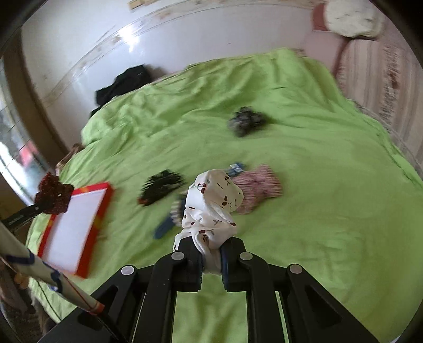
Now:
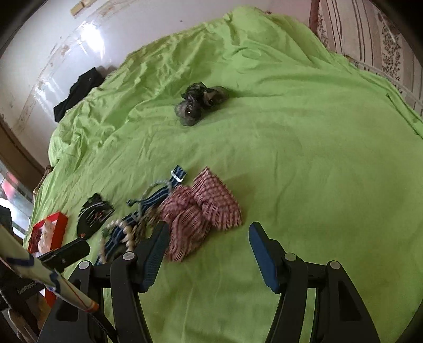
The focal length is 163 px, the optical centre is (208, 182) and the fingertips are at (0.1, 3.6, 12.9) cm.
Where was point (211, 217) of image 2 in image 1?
[267, 188]
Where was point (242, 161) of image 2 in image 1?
[278, 165]
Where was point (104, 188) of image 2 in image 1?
[165, 169]
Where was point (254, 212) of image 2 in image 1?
[289, 190]
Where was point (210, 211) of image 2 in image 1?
[266, 185]
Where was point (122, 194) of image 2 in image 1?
[190, 174]
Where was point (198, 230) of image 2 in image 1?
[258, 195]
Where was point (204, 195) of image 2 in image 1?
[263, 177]
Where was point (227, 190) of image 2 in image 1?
[275, 176]
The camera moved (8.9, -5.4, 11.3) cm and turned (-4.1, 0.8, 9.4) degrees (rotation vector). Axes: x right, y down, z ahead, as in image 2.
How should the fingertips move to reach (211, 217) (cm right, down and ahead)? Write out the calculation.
Same point in image 1: (267, 188)
Lens distortion: too large to triangulate
Depth ≈ 14.1 cm
Right of the camera = (x − centre x) × depth ÷ focal length = (211 − 208) × 14.1 ÷ 163 = 0.3 cm
Down from the camera = (y − centre y) × depth ÷ focal length = (217 − 182) × 14.1 ÷ 163 = 3.0 cm
Offset = (right, down, depth) − fingertips = (0.3, 3.0, 14.1) − (0.1, 3.6, 12.9) = (0.2, -0.6, 1.2) cm
If I closed now, would that point be between the fingertips? maybe
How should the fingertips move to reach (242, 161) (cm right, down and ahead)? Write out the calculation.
Same point in image 1: (278, 165)
Lens distortion: too large to triangulate
Depth ≈ 19.2 cm
Right of the camera = (x − centre x) × depth ÷ focal length = (242 − 208) × 19.2 ÷ 163 = 4.0 cm
Down from the camera = (y − centre y) × depth ÷ focal length = (161 − 182) × 19.2 ÷ 163 = -2.5 cm
Offset = (right, down, depth) − fingertips = (4.0, -2.5, 19.2) − (0.1, 3.6, 12.9) = (3.9, -6.1, 6.3) cm
If I closed now, would that point be between the fingertips? no
